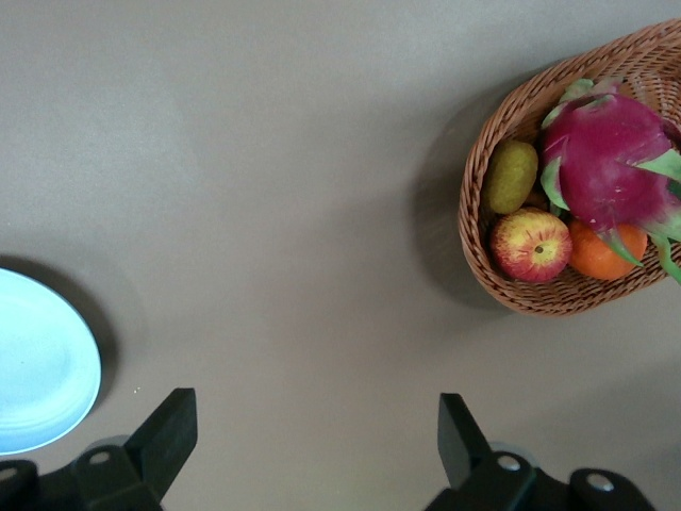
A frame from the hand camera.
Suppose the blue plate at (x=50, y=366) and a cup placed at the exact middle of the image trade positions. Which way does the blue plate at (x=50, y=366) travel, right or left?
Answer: right
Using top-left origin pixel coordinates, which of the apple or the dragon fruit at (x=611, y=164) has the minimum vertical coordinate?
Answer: the dragon fruit
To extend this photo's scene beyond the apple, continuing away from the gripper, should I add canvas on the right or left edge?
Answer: right
